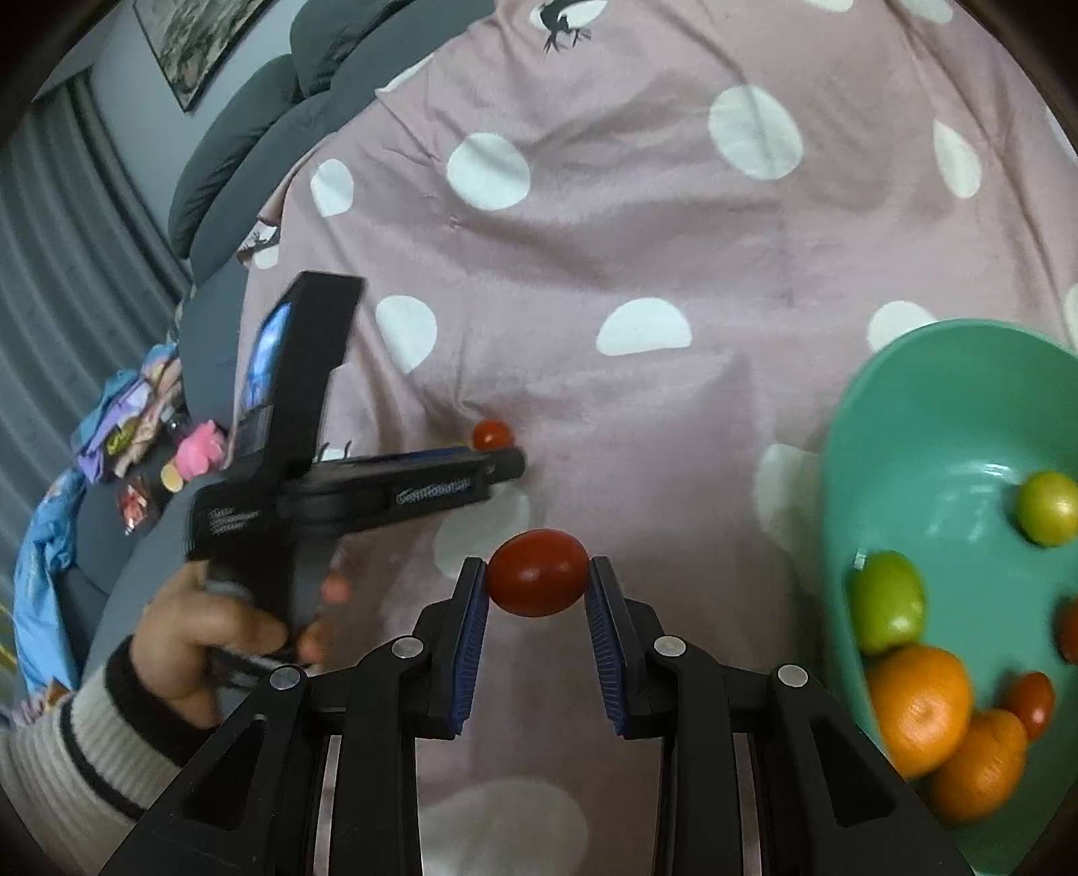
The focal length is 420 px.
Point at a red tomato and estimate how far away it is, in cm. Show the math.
Pixel: (537, 573)
Edge pixels: (486, 573), (588, 573)
Apparent span = 588 - 486 = 102 px
Actual span: about 2.9 cm
Distance from the camera = focal length * actual span / apparent span = 420 * 2.9 / 102 = 11.9 cm
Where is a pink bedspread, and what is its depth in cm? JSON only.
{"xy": [641, 236], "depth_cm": 26.1}
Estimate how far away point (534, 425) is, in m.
0.29
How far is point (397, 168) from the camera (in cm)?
28.6
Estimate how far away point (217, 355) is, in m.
0.56
